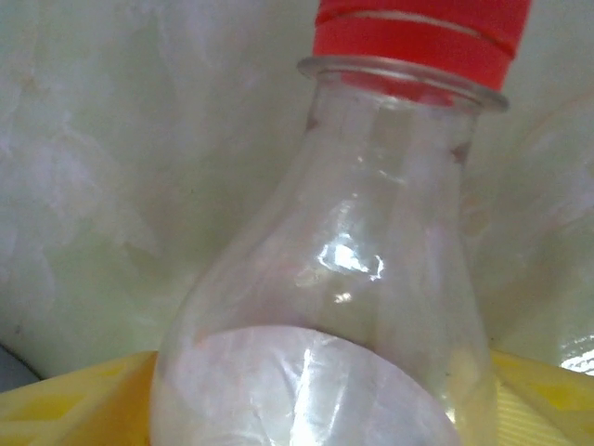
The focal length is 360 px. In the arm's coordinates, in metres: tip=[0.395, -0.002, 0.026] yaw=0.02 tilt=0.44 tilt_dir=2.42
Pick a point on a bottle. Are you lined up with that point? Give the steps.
Bottle: at (330, 330)
Where the gripper would land: (320, 343)
Error right in the image: about 0.012 m
Error up in the image: about 0.020 m
Image right, in the arm's axes = (cos(yaw), sin(yaw)) = (cos(0.02), sin(0.02)) = (1.000, 0.020)
Image up, in the arm's axes = (-sin(yaw), cos(yaw)) = (-0.020, 1.000)
Move = error right * image right + error up * image up = 0.012 * (1.000, 0.020) + 0.020 * (-0.020, 1.000) = (0.012, 0.020) m
Target = tip + move = (0.395, -0.002) + (0.012, 0.020) = (0.407, 0.018) m
Distance to move = sqrt(0.012^2 + 0.020^2) = 0.023 m
Lined up (within 0.02 m)? 0.023 >= 0.02, so no
